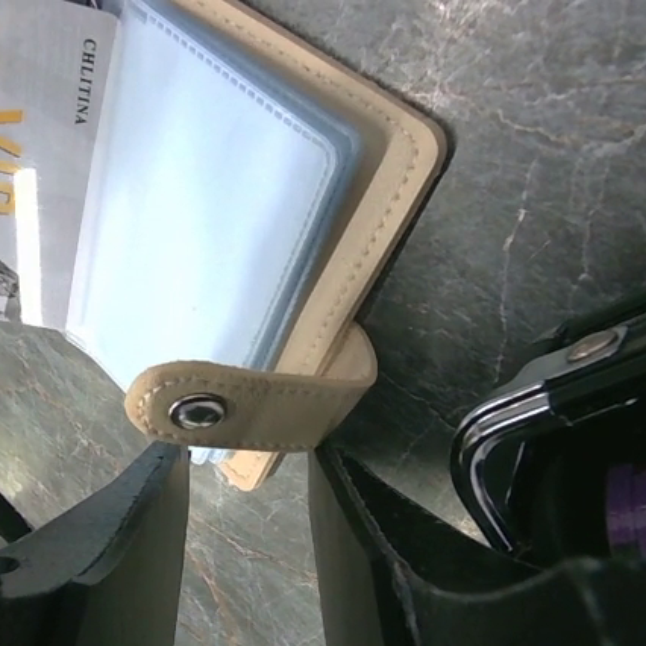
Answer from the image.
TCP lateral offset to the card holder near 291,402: right by 8 millimetres
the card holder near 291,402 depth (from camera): 116 millimetres
